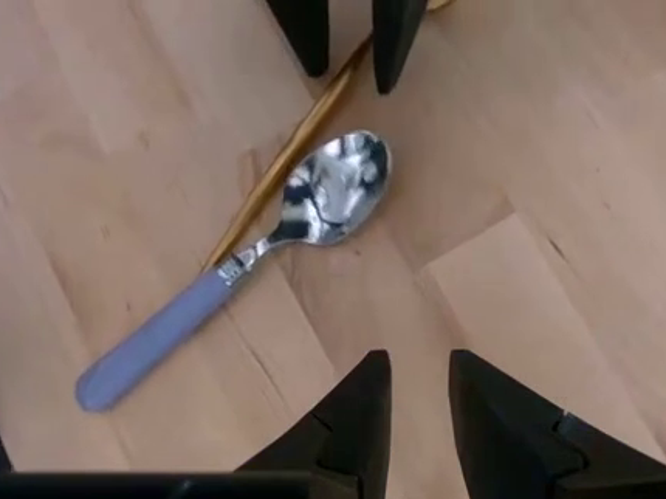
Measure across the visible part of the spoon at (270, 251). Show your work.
Real size ≈ 15.7 cm
Edge pixels: (108, 408), (384, 142)
Size in pixels = sqrt((384 - 108)^2 + (408 - 142)^2) = 383 px
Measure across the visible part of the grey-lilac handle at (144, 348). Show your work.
Real size ≈ 8.2 cm
Edge pixels: (81, 404), (225, 278)
Size in pixels = sqrt((225 - 81)^2 + (404 - 278)^2) = 191 px
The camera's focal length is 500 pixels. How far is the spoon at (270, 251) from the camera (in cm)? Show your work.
Depth = focal length * real size / size in pixels = 500 * 15.7 / 383 = 20.5 cm
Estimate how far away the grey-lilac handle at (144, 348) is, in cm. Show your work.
Depth = focal length * real size / size in pixels = 500 * 8.2 / 191 = 21.5 cm
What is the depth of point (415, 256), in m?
0.196
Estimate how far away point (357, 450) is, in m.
0.063
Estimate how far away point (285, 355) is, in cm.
20.1
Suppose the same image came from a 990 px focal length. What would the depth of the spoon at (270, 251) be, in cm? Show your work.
Depth = focal length * real size / size in pixels = 990 * 15.7 / 383 = 40.6 cm
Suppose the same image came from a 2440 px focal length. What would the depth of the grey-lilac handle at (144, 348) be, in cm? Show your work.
Depth = focal length * real size / size in pixels = 2440 * 8.2 / 191 = 104.8 cm
